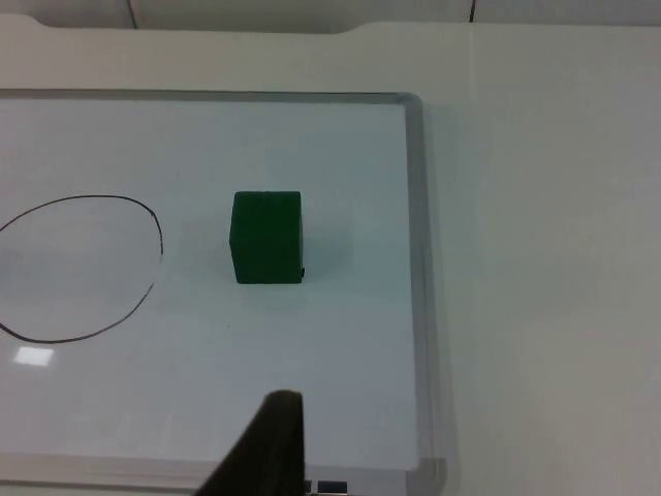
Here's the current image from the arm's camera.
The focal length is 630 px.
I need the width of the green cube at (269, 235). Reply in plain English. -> roughly 4.9 centimetres
